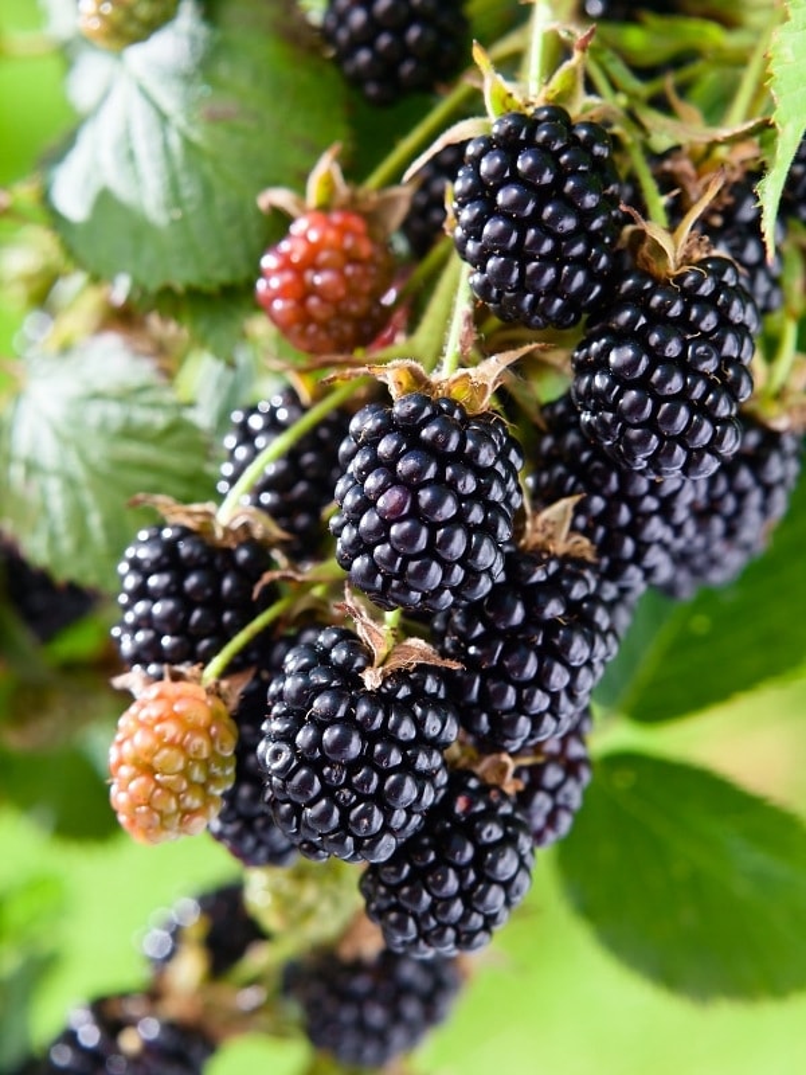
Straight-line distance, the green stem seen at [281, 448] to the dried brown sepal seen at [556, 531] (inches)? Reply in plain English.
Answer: Measured point to point, the green stem seen at [281, 448] and the dried brown sepal seen at [556, 531] are 1.4 inches apart.
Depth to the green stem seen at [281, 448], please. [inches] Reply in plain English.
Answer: In camera coordinates, the green stem seen at [281, 448] has a depth of 8.7 inches.
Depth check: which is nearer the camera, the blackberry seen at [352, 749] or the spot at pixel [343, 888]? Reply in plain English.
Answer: In this photo, of the blackberry seen at [352, 749] and the spot at pixel [343, 888], the one closer to the camera is the blackberry seen at [352, 749].
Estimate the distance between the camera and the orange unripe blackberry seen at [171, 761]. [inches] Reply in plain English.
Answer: The picture puts the orange unripe blackberry seen at [171, 761] at a depth of 8.2 inches.
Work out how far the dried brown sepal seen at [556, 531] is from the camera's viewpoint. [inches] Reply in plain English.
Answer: Judging by eye, the dried brown sepal seen at [556, 531] is 8.4 inches from the camera.
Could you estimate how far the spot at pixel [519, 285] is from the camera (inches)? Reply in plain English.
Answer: The spot at pixel [519, 285] lies at roughly 8.0 inches from the camera.
